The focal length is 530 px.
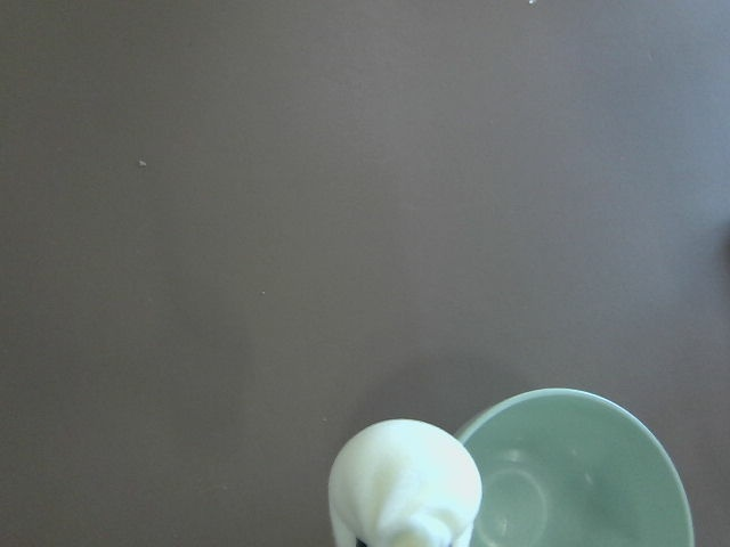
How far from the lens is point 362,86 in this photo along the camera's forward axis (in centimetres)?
31.9

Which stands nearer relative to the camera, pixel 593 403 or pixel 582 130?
pixel 593 403

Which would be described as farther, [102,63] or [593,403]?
[102,63]

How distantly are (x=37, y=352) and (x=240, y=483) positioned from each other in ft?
0.38

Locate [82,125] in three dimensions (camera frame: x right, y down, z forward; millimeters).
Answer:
(-149, -80, 279)

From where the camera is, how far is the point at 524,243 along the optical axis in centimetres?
32.1

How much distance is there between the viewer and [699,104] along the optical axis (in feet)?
1.23

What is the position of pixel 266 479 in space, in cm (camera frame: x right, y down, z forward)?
(-4.9, 10.1, 26.4)

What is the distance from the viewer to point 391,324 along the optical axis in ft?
0.96

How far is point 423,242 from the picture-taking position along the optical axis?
30.7cm

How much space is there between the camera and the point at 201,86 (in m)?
0.30

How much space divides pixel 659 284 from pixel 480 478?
0.562ft

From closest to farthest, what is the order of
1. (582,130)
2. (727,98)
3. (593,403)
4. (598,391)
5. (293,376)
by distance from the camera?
(593,403) < (293,376) < (598,391) < (582,130) < (727,98)

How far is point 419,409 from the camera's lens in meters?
0.29

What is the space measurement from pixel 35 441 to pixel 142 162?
0.481 ft

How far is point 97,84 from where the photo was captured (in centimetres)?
28.5

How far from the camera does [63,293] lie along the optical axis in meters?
0.26

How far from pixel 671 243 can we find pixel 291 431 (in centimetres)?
26.7

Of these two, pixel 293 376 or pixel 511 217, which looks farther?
pixel 511 217

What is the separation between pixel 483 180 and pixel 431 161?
0.03 metres

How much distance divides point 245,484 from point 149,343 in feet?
0.28

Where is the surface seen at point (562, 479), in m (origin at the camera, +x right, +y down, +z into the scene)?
(0.105, 0.108, 0.282)

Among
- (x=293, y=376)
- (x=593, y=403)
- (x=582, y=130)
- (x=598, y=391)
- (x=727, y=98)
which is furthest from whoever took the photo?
(x=727, y=98)
